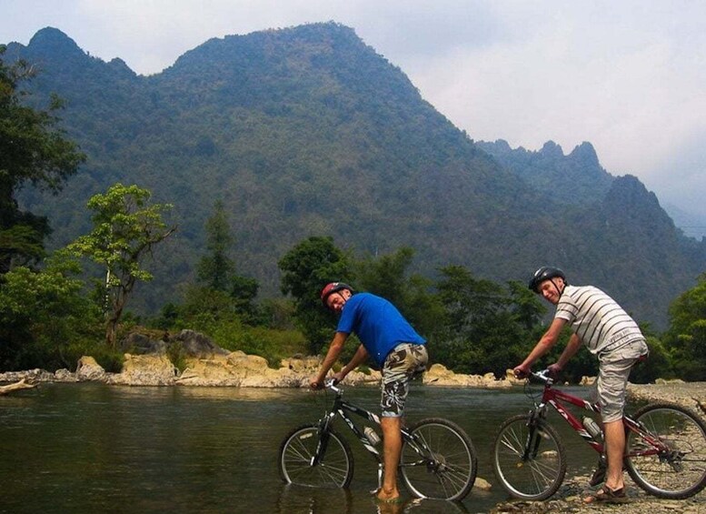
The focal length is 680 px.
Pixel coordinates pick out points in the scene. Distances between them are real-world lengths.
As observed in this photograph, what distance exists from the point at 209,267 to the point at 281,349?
2455cm

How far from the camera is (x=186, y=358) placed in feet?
116

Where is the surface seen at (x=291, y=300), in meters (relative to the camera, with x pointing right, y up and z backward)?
(-6.82, -4.81, -74.62)

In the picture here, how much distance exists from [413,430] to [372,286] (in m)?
63.6

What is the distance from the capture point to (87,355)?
30609 millimetres

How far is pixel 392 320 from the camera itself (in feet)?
21.1

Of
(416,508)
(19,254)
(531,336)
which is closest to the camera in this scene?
(416,508)

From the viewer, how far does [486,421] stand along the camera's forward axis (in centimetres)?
1673

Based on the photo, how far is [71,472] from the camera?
24.6 ft

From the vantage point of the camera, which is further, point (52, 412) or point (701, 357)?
point (701, 357)

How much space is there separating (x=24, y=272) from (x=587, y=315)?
26.2 m

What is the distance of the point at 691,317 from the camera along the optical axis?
68.7 meters

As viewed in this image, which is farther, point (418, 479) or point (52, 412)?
point (52, 412)

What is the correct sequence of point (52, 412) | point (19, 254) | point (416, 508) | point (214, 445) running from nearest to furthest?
point (416, 508)
point (214, 445)
point (52, 412)
point (19, 254)

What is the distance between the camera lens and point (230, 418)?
1452 cm

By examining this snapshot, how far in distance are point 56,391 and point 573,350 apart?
1799 centimetres

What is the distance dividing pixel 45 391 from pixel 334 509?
16762 millimetres

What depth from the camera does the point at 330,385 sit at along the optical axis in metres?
6.86

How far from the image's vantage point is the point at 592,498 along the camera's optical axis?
623 centimetres

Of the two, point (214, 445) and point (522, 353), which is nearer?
point (214, 445)

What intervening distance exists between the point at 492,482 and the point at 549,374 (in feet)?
5.55

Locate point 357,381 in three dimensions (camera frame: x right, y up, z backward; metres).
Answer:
(0.27, -7.51, -40.81)

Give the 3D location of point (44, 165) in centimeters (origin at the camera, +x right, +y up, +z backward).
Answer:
(-1864, 555, -4094)
